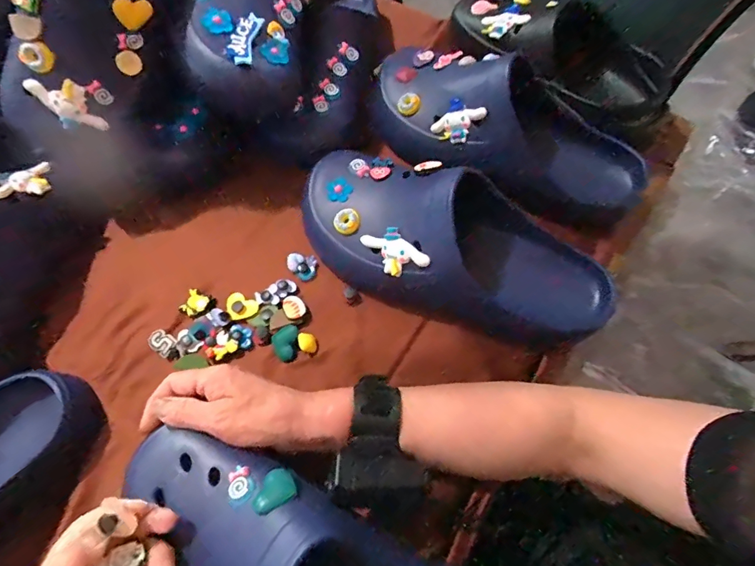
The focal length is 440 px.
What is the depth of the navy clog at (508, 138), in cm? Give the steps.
Edge pixels: (377, 75), (646, 183)
Real span ≈ 28.7 cm
Span in the image = √((646 - 377)² + (183 - 75)²) = 290 px
Depth = focal length · real span / span in the image = 440 · 28.7 / 290 = 43.5 cm
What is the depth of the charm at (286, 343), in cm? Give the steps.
Edge pixels: (287, 325), (286, 362)
Real span ≈ 3.4 cm
Span in the image = √((287 - 286)² + (362 - 325)²) = 37 px
Depth = focal length · real span / span in the image = 440 · 3.4 / 37 = 40.4 cm
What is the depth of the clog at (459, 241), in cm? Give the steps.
Edge pixels: (303, 197), (615, 295)
Real span ≈ 29.1 cm
Span in the image = √((615 - 303)² + (295 - 197)²) = 327 px
Depth = focal length · real span / span in the image = 440 · 29.1 / 327 = 39.2 cm
